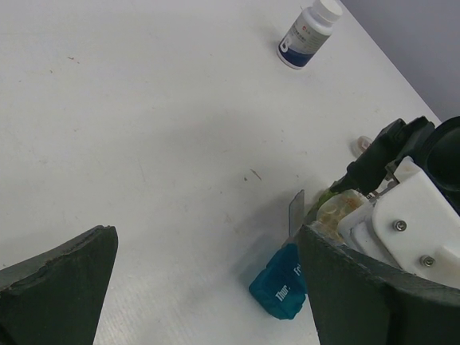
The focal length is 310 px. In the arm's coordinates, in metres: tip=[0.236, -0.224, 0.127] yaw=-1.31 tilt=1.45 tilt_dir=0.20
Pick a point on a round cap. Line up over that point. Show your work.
Round cap: at (333, 11)
Going straight down, the gripper lands at: (147, 288)
Offset right in the image ≈ 0.178 m
Offset up in the image ≈ 0.346 m
Image right, in the arm's axes = (cos(yaw), sin(yaw)) = (cos(-1.31), sin(-1.31)) = (0.258, -0.966)
Image up, in the arm's axes = (-sin(yaw), cos(yaw)) = (0.966, 0.258)
Move = offset right × image right + offset up × image up = 0.178 × (0.258, -0.966) + 0.346 × (0.966, 0.258) = (0.380, -0.083) m
Goal = tip + move = (0.236, -0.224) + (0.380, -0.083) = (0.616, -0.307) m
Distance to move = √(0.380² + (-0.083)²) = 0.389 m
Lined up to begin with (within 0.02 m)? 0.389 ≥ 0.02, so no
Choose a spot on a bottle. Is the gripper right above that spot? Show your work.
Bottle: at (310, 31)
Going straight down, the gripper lands at: (147, 288)
Offset right in the image ≈ 0.166 m
Offset up in the image ≈ 0.339 m
Image right, in the arm's axes = (cos(yaw), sin(yaw)) = (cos(-1.31), sin(-1.31)) = (0.258, -0.966)
Image up, in the arm's axes = (-sin(yaw), cos(yaw)) = (0.966, 0.258)
Move = offset right × image right + offset up × image up = 0.166 × (0.258, -0.966) + 0.339 × (0.966, 0.258) = (0.370, -0.073) m
Goal = tip + move = (0.236, -0.224) + (0.370, -0.073) = (0.606, -0.297) m
Distance to move = √(0.370² + (-0.073)²) = 0.377 m
Lined up (within 0.02 m)? 0.377 ≥ 0.02, so no
